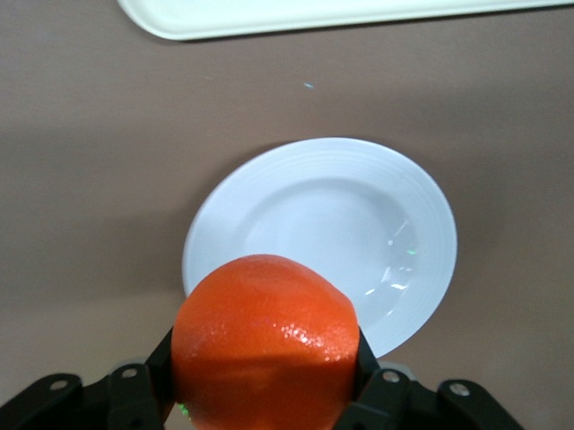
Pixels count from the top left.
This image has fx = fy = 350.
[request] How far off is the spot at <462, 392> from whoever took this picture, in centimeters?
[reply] Roughly 10.1 cm.
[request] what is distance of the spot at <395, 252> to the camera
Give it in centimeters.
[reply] Roughly 30.6 cm.
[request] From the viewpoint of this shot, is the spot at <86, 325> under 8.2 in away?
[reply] No.
